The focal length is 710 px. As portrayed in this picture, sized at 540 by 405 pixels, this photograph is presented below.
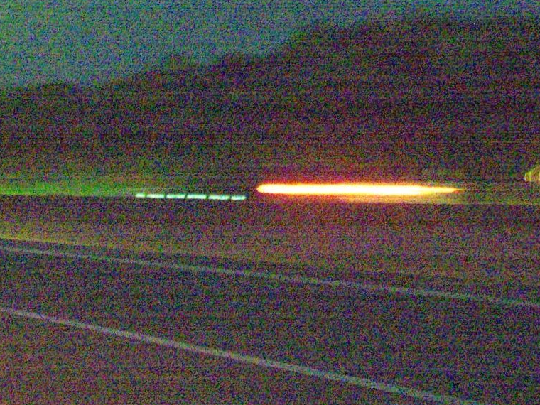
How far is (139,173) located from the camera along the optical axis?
4374 centimetres

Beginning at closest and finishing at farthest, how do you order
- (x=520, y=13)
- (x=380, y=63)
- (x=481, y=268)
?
1. (x=481, y=268)
2. (x=520, y=13)
3. (x=380, y=63)

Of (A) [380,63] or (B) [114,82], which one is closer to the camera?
(A) [380,63]

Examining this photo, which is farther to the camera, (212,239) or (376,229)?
(212,239)

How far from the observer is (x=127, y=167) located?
147 ft

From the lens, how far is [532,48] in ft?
111

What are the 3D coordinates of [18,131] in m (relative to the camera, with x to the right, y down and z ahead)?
(-20.12, -5.49, 54.51)

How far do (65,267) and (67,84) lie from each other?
5156 cm

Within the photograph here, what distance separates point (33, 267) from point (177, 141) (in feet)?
115

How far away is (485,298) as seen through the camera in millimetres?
8226

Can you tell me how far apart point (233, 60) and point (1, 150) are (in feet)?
69.5

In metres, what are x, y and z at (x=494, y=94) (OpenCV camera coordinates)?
(10.07, -4.82, 33.47)

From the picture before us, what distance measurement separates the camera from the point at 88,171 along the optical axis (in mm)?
46936

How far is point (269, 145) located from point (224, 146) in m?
3.14

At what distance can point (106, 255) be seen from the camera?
40.9 ft

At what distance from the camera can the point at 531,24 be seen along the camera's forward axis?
1477 inches

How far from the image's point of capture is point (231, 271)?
412 inches

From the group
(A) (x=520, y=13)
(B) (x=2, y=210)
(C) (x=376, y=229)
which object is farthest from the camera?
(A) (x=520, y=13)

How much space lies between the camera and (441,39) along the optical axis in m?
37.7

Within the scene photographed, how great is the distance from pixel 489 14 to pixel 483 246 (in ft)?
117

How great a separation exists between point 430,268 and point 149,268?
13.5ft

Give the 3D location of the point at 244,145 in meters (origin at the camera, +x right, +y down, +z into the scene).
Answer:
(-1.54, -3.28, 41.95)

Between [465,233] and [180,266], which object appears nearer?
[465,233]
